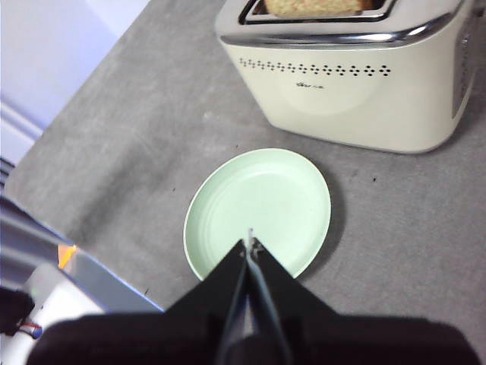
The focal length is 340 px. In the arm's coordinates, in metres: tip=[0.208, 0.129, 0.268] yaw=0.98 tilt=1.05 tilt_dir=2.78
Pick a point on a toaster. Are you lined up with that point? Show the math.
Toaster: pixel (378, 77)
Where the gripper would land if lowered vertically: (348, 360)
Offset right in the image ≈ 0.082 m
Offset up in the image ≈ 0.199 m
Image right, in the arm's axes = (cos(yaw), sin(yaw)) = (cos(0.98), sin(0.98)) = (0.557, 0.830)
Image up, in the arm's axes = (-sin(yaw), cos(yaw)) = (-0.830, 0.557)
Move = offset right · image right + offset up · image up = 0.082 · (0.557, 0.830) + 0.199 · (-0.830, 0.557) = (-0.119, 0.179) m
New position = tip + move = (0.208, 0.129) + (-0.119, 0.179) = (0.089, 0.308) m
Distance to move = √((-0.119)² + 0.179²) = 0.215 m
Lined up (within 0.02 m)? 0.215 ≥ 0.02, so no
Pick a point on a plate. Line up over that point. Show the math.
Plate: pixel (270, 192)
Where the gripper would land if lowered vertically: (348, 360)
Offset right in the image ≈ -0.065 m
Offset up in the image ≈ 0.202 m
Image right, in the arm's axes = (cos(yaw), sin(yaw)) = (cos(0.98), sin(0.98)) = (0.557, 0.830)
Image up, in the arm's axes = (-sin(yaw), cos(yaw)) = (-0.830, 0.557)
Move = offset right · image right + offset up · image up = -0.065 · (0.557, 0.830) + 0.202 · (-0.830, 0.557) = (-0.204, 0.059) m
New position = tip + move = (0.208, 0.129) + (-0.204, 0.059) = (0.004, 0.188) m
Distance to move = √((-0.204)² + 0.059²) = 0.212 m
Already lined up (within 0.02 m)? 0.212 ≥ 0.02, so no
